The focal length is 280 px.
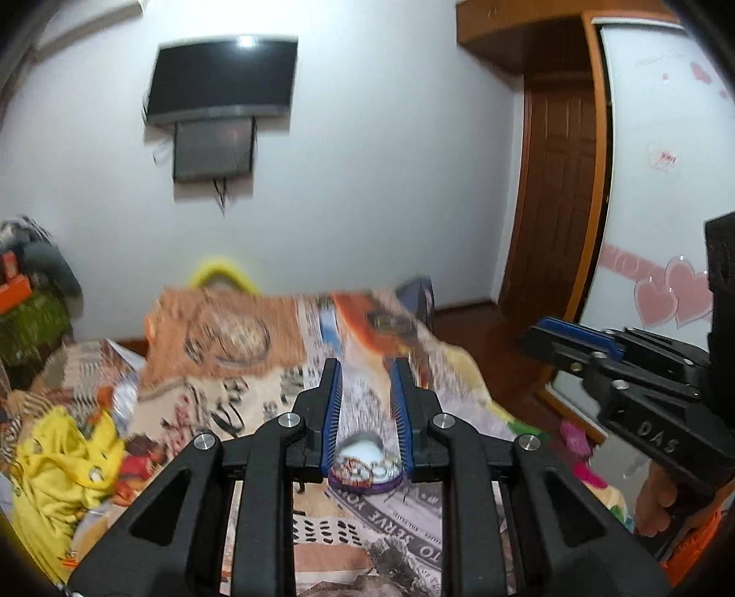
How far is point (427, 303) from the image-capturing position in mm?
1619

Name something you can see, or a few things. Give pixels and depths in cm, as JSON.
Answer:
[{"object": "small dish", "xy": [365, 473], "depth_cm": 32.6}, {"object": "brown wooden door", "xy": [558, 198], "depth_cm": 155.7}]

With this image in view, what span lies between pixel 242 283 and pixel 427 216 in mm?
1184

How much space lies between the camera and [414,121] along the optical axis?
143.8 cm

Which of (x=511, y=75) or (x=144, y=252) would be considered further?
(x=511, y=75)

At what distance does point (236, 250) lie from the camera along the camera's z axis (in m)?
1.324

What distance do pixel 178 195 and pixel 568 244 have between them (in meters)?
2.334

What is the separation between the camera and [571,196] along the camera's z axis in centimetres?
145.5

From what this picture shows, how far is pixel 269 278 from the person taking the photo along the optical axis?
1.459 metres

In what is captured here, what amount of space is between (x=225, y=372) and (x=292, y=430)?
0.541 meters

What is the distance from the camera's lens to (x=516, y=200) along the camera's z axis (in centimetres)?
191.1

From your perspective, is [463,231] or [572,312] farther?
[463,231]

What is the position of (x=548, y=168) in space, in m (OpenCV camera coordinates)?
(1.291, -0.916, 1.582)

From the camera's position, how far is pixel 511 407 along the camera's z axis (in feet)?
4.030

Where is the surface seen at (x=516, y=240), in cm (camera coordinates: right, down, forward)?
(116.6, -43.5, 198.6)

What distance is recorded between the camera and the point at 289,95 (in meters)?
1.062

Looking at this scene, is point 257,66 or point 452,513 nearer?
point 452,513

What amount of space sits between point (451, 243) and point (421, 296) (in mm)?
547
